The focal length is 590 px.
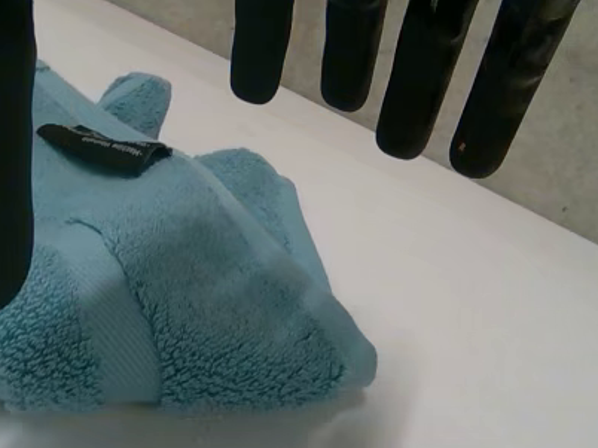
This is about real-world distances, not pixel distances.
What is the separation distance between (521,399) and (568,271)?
0.674 ft

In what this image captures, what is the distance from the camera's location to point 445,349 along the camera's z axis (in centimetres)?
44.2

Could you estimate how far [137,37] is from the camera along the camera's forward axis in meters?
0.70

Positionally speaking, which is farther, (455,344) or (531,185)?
(531,185)

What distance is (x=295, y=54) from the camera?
2.374 feet

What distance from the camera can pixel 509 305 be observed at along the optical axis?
0.51 meters

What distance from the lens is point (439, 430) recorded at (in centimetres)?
38.4

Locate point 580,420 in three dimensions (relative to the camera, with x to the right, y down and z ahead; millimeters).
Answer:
(205, 143, 434)

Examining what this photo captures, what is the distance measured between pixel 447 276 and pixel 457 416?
13.8 centimetres

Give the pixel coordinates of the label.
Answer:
(104, 146)

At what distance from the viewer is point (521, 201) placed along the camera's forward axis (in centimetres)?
67.4

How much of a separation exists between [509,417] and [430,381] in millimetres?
60

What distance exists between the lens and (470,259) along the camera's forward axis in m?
0.54

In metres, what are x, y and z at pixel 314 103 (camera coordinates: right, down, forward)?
(0.018, -0.145, 0.722)

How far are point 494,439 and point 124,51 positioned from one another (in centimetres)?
54.4

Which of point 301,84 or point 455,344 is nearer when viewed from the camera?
point 455,344

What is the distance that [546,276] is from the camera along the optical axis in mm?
570
